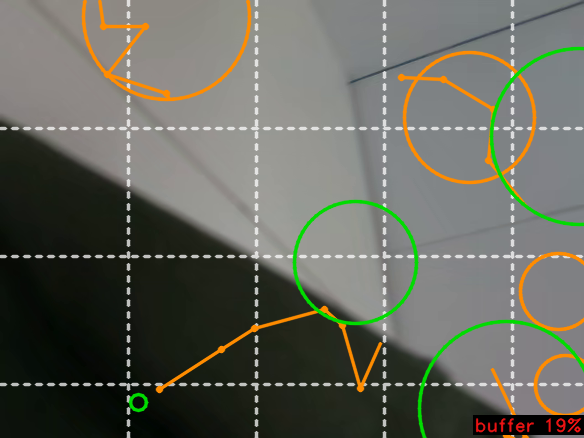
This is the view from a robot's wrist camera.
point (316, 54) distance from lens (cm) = 86.4
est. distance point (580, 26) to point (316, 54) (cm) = 45.9
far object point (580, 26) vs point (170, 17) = point (580, 26)
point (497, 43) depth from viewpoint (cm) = 100.1
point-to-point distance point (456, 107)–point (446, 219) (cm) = 21.9
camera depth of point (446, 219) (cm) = 89.2
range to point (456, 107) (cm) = 97.8
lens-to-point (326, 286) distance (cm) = 58.9
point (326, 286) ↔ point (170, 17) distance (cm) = 31.0
